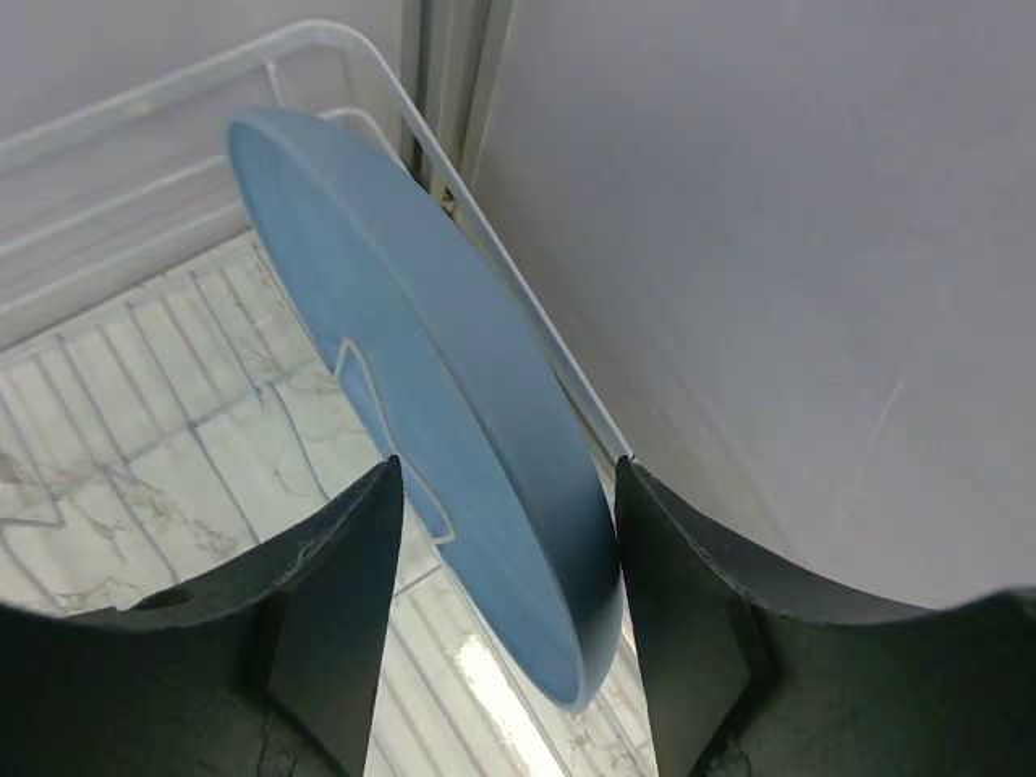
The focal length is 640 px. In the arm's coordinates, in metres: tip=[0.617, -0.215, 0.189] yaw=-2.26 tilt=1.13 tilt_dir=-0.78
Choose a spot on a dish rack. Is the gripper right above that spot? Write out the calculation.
Dish rack: pixel (178, 424)
Going straight down, the gripper lands at: (506, 478)
Gap right in the image ≈ -0.126 m
Gap up in the image ≈ 0.041 m
Image right, in the arm's axes = (cos(yaw), sin(yaw)) = (cos(-2.26), sin(-2.26)) = (-0.636, -0.772)
Image up, in the arm's axes = (-sin(yaw), cos(yaw)) = (0.772, -0.636)
Move = gap right * image right + gap up * image up = -0.126 * (-0.636, -0.772) + 0.041 * (0.772, -0.636) = (0.112, 0.071) m
Goal = tip + move = (0.617, -0.215) + (0.112, 0.071) = (0.729, -0.144) m
Length of the move = sqrt(0.112^2 + 0.071^2) = 0.133 m
Lined up (within 0.02 m)? 0.133 >= 0.02, so no
